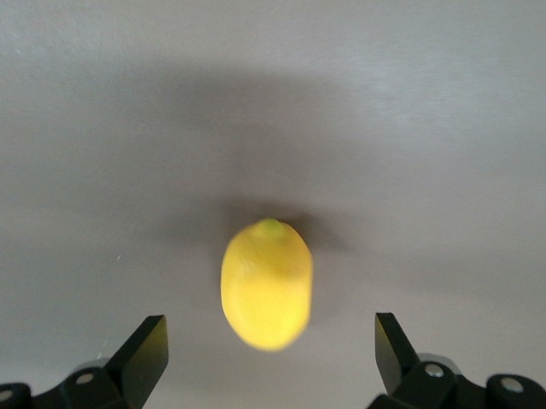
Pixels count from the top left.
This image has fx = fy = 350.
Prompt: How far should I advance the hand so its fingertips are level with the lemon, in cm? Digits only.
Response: 5.0

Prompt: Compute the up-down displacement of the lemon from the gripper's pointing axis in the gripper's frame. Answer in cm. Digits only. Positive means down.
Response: -0.7

